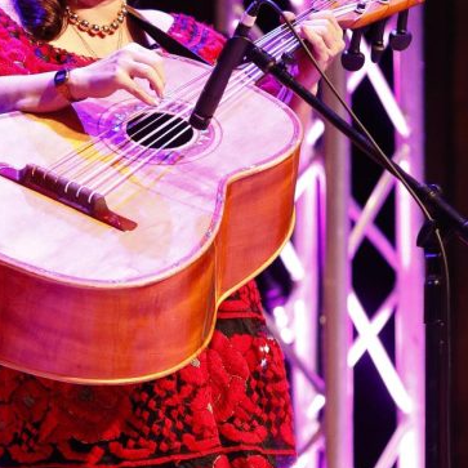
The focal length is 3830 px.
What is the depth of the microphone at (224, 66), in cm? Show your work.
Edges: (258, 7), (193, 128)
Actual size across the line of sight: about 20.4 cm
Size in pixels = sqrt((258 - 193)^2 + (128 - 7)^2) = 137 px
Distance from the camera = focal length * actual size / size in pixels = 3830 * 20.4 / 137 = 570.3 cm
